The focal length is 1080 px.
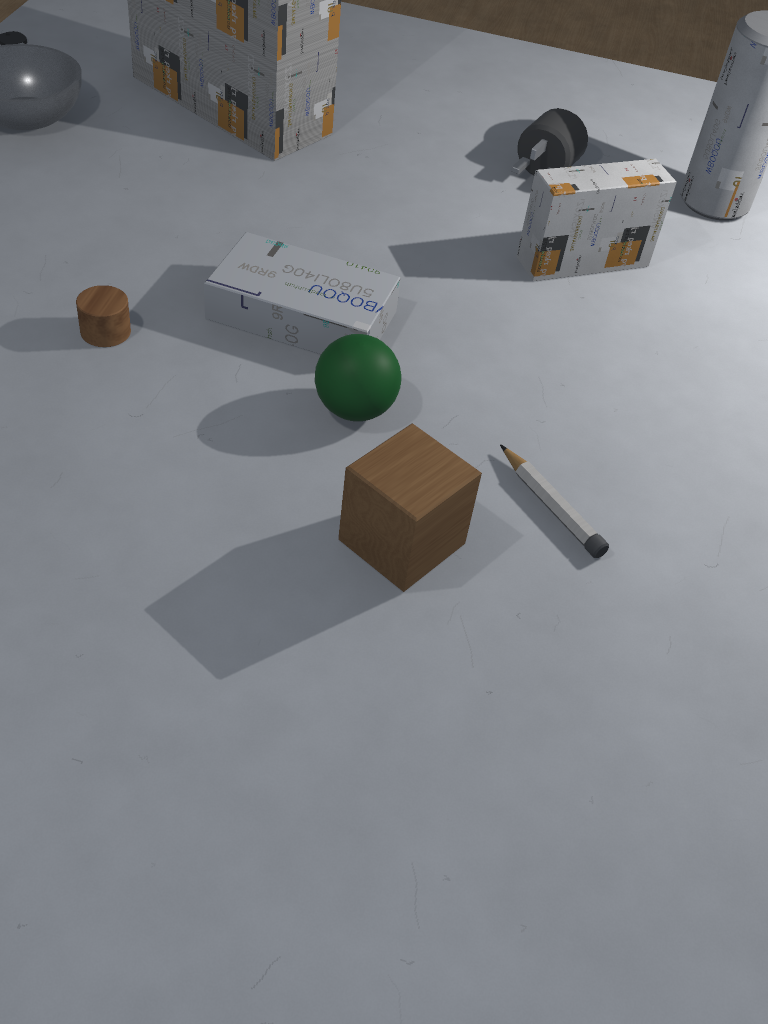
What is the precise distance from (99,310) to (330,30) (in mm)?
290

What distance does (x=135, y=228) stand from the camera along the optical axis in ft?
2.37

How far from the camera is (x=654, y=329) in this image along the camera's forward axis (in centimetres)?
70.2

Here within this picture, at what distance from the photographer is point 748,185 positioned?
30.53 inches

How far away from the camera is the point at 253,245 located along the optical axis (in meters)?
0.67

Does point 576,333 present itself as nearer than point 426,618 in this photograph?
No

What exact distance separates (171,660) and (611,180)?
41.9 cm

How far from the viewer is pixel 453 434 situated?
61.7 cm

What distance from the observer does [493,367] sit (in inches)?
26.00

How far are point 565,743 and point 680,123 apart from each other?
2.002 ft

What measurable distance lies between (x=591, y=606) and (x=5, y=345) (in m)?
0.37

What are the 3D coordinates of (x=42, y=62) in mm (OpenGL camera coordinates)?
(-255, 336, -809)

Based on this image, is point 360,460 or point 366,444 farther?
point 366,444

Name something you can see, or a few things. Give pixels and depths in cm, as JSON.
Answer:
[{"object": "cylinder", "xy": [103, 316], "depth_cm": 62.1}, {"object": "charger", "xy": [551, 142], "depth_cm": 78.8}]

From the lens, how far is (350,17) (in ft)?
3.17

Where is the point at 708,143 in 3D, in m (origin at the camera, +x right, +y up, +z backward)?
(0.229, 0.261, -0.765)

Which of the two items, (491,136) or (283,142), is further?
(491,136)

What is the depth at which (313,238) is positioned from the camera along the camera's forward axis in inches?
28.86
